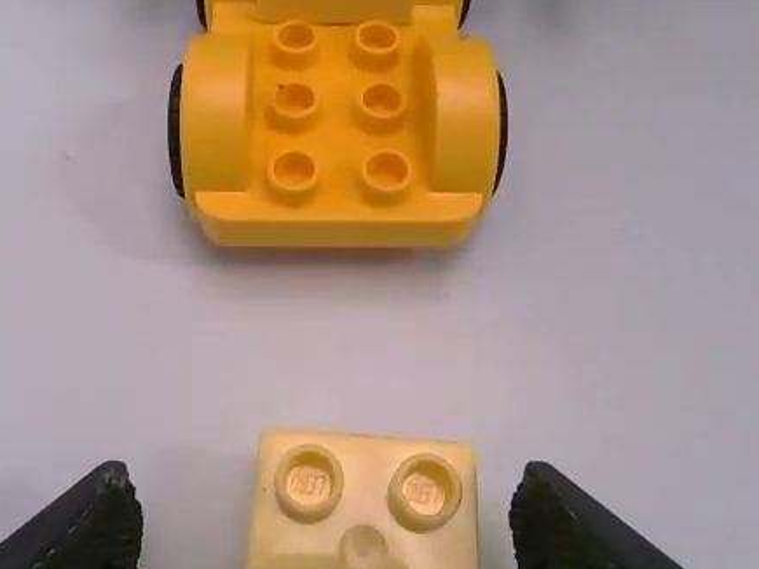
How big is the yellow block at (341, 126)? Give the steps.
Actual size ≈ 5.5 cm
Edge pixels: (180, 125), (501, 128)
Apparent size = √((501 − 180)² + (128 − 125)²) = 321 px
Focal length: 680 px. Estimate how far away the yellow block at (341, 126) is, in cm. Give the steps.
Distance = focal length × actual size ÷ apparent size = 680 × 5.5 ÷ 321 = 11.7 cm
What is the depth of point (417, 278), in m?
0.135
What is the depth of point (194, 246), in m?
0.137
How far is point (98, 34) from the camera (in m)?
0.165
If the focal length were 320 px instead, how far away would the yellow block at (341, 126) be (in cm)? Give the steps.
Distance = focal length × actual size ÷ apparent size = 320 × 5.5 ÷ 321 = 5.5 cm
